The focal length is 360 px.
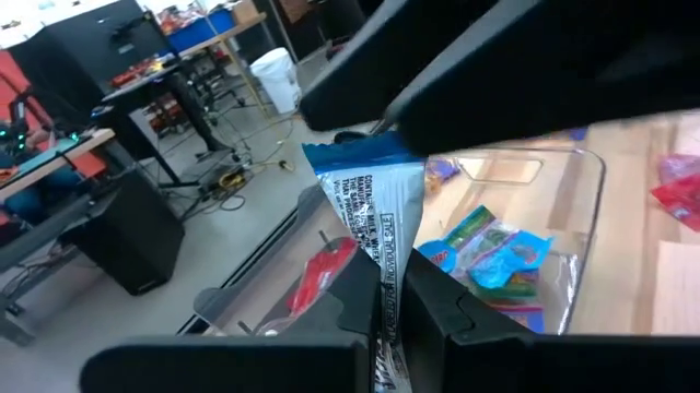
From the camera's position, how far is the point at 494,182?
0.44m

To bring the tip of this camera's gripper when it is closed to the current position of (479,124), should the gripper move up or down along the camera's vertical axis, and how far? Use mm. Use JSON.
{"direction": "up", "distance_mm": 34}

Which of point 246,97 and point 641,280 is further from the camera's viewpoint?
point 246,97

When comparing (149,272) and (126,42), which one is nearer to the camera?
(149,272)

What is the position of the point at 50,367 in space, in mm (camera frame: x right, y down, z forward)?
(-1643, 913, 1910)

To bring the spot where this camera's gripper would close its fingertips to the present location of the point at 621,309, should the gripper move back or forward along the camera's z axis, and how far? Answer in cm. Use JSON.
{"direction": "forward", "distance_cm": 15.6}

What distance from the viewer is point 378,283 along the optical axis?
81mm

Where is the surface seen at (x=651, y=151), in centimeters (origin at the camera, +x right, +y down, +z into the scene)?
(32.3, -5.3, 37.9)

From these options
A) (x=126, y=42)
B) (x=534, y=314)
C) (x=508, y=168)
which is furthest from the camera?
(x=126, y=42)

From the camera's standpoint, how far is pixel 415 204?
88 millimetres

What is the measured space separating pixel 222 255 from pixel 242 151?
1665 millimetres

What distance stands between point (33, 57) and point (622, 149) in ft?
11.71

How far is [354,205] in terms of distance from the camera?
91 mm

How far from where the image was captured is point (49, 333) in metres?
2.19

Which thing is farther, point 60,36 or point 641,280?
point 60,36

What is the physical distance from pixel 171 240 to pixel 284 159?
1.12 m

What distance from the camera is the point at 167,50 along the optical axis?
9.853 ft

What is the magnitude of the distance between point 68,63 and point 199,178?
128.6 cm

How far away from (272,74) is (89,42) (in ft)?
5.51

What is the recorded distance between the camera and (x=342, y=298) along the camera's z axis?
0.07m

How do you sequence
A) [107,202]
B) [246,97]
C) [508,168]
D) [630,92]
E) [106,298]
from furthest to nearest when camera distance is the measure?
[246,97], [106,298], [107,202], [508,168], [630,92]

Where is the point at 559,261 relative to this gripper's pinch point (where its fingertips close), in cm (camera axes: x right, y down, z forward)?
(17.6, 3.7, 20.8)

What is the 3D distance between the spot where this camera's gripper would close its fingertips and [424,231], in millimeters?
315

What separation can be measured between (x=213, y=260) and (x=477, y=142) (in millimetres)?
2355

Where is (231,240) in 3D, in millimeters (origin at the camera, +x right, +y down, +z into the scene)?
(-799, 269, 2322)

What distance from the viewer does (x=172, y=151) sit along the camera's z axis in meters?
4.36

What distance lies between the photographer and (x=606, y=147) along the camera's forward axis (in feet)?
1.35
